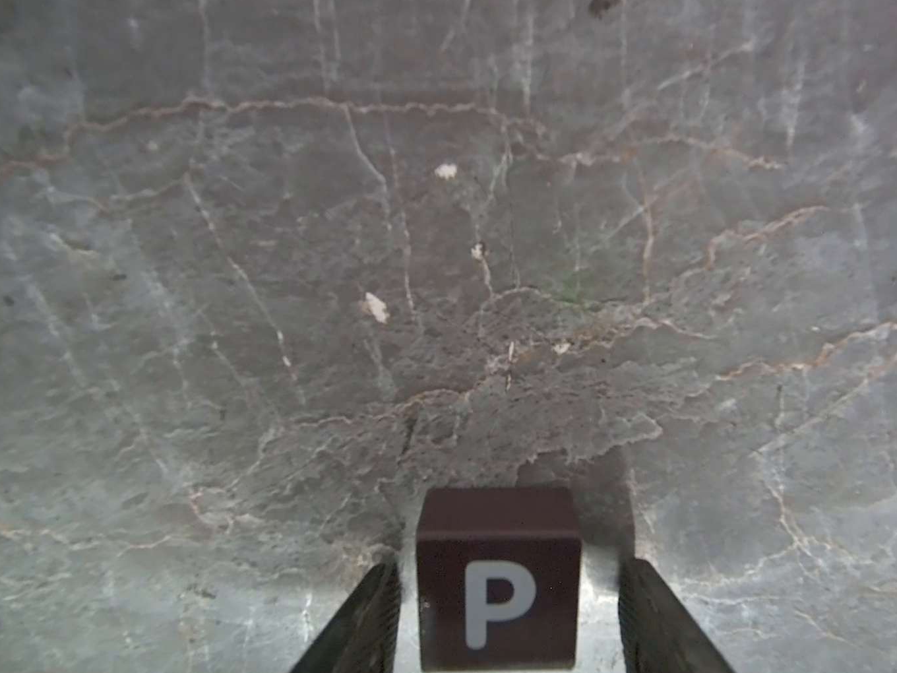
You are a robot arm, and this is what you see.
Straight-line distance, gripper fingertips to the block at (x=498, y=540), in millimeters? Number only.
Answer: 25
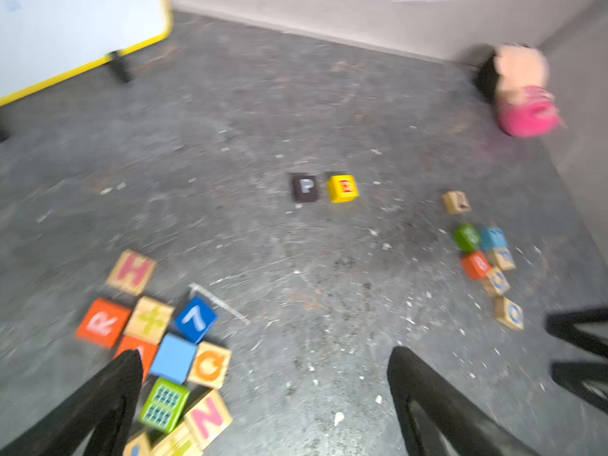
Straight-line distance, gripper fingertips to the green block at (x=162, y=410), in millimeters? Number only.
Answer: 166
